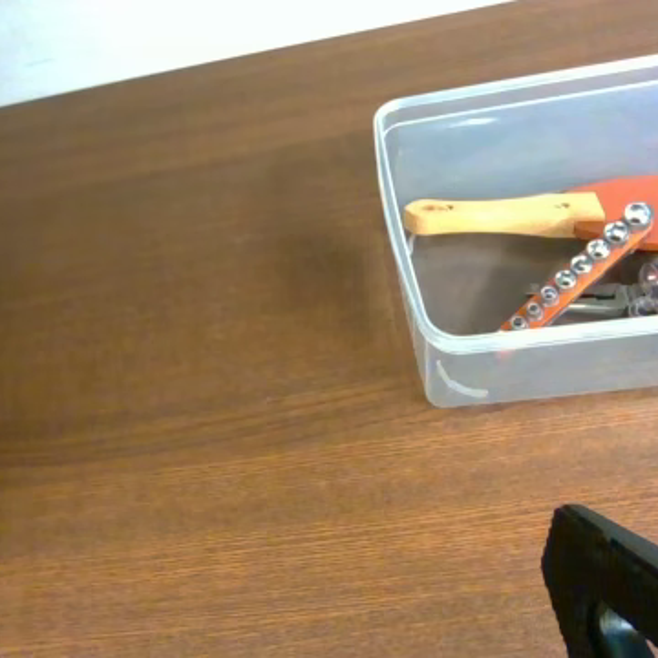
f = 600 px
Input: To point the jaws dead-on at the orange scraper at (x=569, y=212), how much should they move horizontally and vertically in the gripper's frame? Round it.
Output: Right: 20 cm and down: 3 cm
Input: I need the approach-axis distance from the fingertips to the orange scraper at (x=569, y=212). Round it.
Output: 32 cm
